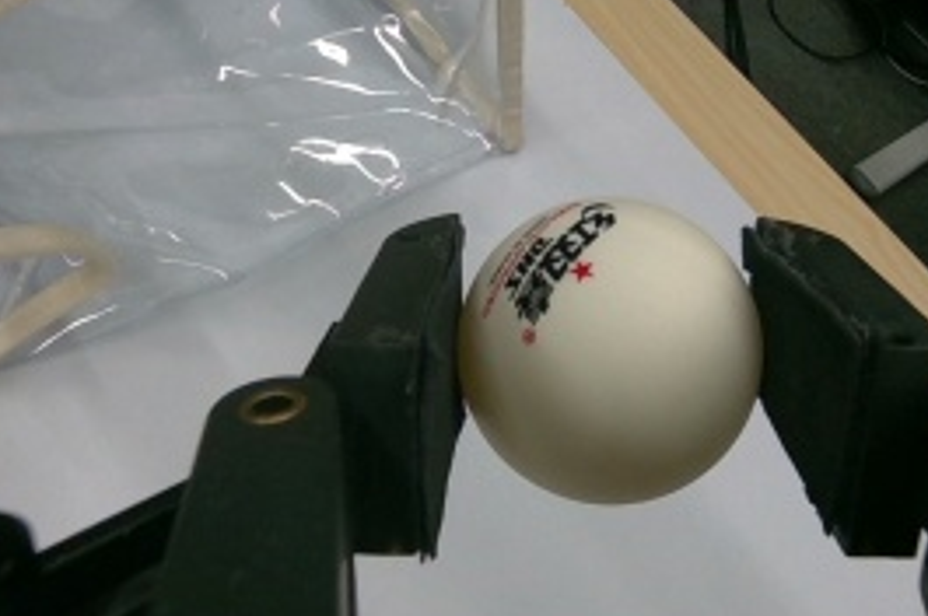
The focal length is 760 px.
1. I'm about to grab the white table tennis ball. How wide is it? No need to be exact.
4 cm
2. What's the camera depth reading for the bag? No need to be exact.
35 cm
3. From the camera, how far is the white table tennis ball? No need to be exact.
9 cm
